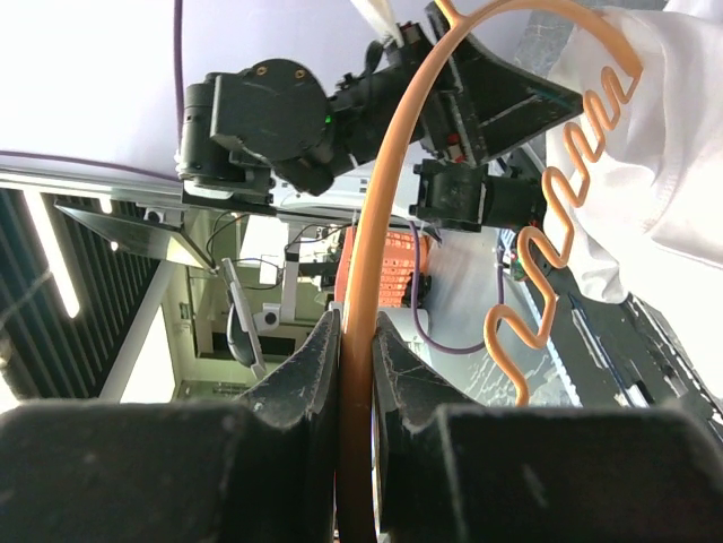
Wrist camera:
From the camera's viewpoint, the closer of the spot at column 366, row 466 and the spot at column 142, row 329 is the spot at column 366, row 466.
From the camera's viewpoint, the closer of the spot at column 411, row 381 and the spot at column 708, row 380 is the spot at column 411, row 381.
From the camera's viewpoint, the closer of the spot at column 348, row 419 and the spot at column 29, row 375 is the spot at column 348, row 419.
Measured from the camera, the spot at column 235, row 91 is 249 mm away.
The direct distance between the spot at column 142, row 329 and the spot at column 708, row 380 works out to 4694 mm.
